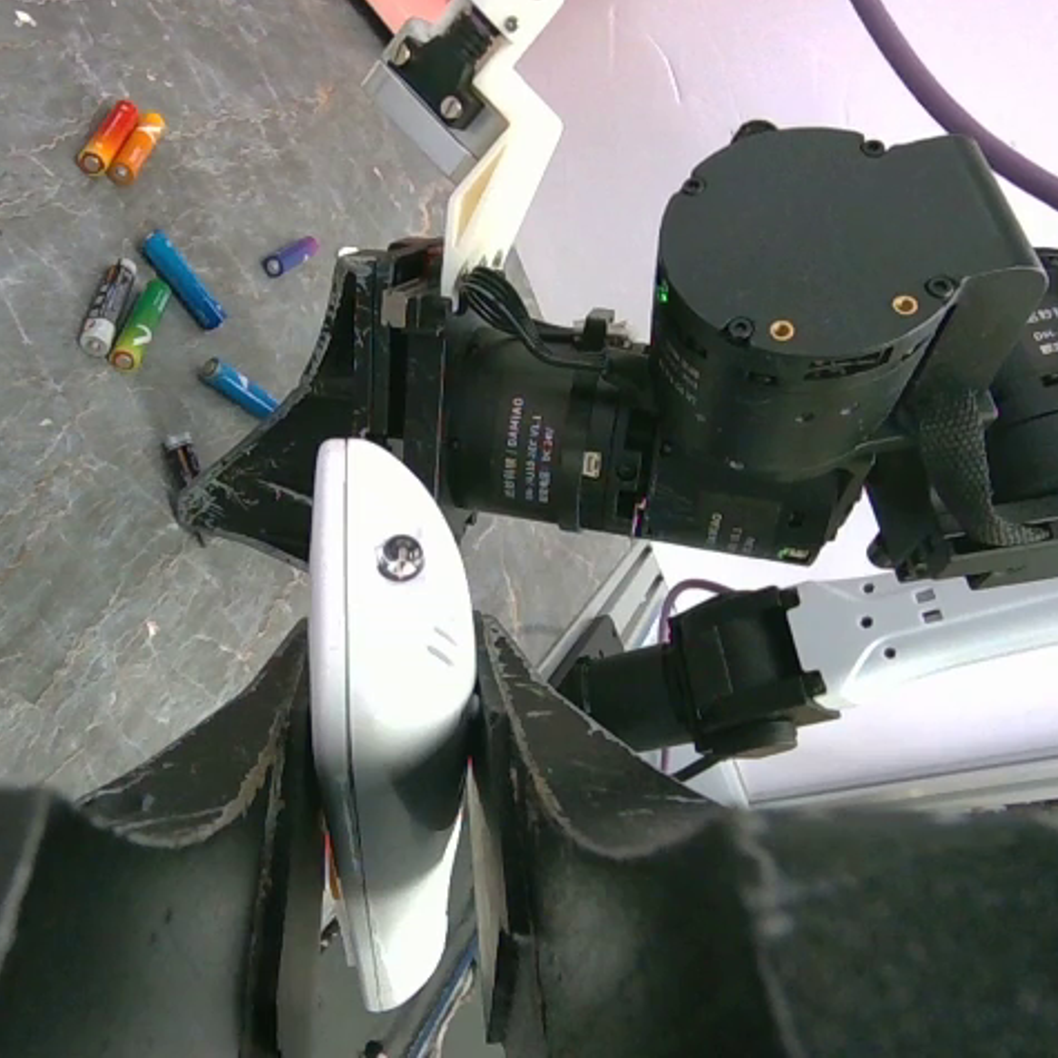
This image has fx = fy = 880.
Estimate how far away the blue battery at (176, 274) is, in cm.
32.7
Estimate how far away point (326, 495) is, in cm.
10.9
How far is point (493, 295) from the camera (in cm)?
24.9
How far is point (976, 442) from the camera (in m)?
0.206
